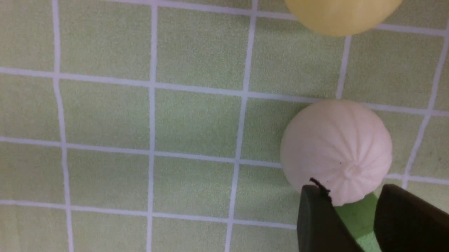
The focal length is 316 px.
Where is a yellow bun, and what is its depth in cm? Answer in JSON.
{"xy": [342, 16], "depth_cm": 12.3}
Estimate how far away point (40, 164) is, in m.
0.175
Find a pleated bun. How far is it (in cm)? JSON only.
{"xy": [336, 150], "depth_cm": 14.3}
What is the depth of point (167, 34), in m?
0.155
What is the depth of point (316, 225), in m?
0.090
